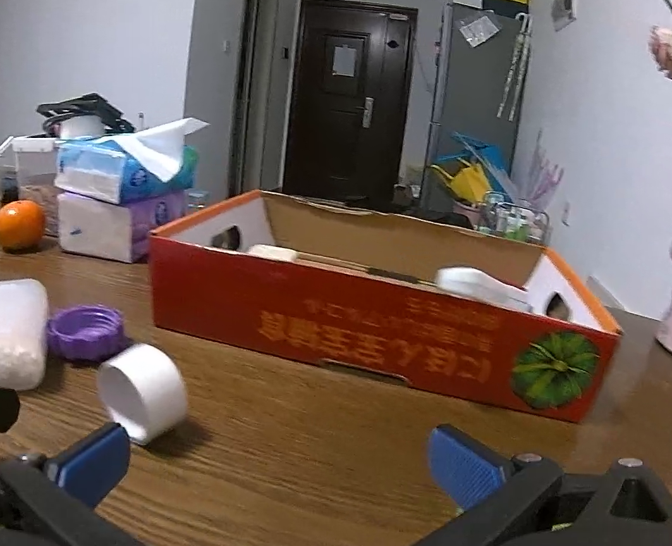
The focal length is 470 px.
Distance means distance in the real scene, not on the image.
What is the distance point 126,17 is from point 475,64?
7.026 ft

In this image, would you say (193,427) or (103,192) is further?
(103,192)

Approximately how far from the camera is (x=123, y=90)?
99.12 inches

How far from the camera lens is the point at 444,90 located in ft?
8.929

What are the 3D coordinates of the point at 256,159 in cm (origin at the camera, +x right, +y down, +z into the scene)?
(-66.2, -98.0, 391.4)

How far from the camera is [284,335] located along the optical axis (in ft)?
1.005

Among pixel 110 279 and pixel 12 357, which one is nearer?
pixel 12 357

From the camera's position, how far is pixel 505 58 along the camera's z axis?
2596 millimetres

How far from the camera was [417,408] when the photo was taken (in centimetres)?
28.0

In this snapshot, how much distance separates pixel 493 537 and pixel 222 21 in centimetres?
331.5

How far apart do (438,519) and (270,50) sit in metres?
4.178

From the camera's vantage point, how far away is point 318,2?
416.6 cm

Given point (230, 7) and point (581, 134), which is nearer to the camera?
point (581, 134)

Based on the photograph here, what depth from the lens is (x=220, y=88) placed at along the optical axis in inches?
118.52

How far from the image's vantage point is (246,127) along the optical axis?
3.794 meters

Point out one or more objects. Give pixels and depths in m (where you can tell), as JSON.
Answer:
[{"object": "white ring cap", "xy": [144, 392]}, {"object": "red cardboard box", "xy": [381, 341], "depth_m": 0.294}]

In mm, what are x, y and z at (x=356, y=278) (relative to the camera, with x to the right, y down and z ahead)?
(12, 3, 282)

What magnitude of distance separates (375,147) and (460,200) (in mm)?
2113
